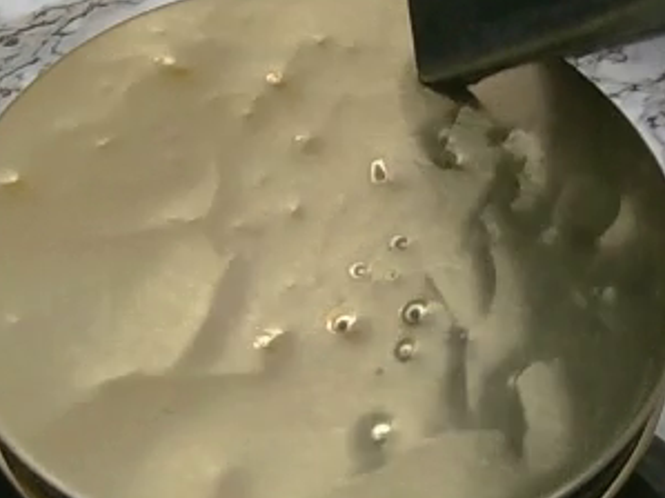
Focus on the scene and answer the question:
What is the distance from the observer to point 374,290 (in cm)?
9.3

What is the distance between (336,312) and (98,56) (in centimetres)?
4.8

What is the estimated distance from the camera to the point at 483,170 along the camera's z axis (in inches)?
4.04

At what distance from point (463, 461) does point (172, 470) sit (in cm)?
2.8

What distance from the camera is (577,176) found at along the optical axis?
0.336 feet

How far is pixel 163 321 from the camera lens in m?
0.091

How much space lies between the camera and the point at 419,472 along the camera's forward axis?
0.268ft

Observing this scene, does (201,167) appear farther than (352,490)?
Yes

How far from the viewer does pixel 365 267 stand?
0.310 feet

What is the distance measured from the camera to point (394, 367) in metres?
0.088

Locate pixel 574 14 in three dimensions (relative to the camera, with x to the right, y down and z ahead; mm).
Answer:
(24, -23, 87)

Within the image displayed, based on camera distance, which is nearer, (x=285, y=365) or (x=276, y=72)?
(x=285, y=365)

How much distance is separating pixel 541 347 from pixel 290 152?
1.47 inches

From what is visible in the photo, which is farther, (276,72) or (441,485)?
(276,72)

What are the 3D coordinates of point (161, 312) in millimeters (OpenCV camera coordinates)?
(-18, 7, 92)

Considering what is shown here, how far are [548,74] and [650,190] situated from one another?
0.021 metres

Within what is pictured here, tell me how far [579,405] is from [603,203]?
0.087 feet

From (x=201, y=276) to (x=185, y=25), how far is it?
39 mm

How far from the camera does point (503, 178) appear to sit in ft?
0.334

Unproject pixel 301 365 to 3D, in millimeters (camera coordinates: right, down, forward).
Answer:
(-3, 12, 88)

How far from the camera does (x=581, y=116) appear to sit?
0.108m
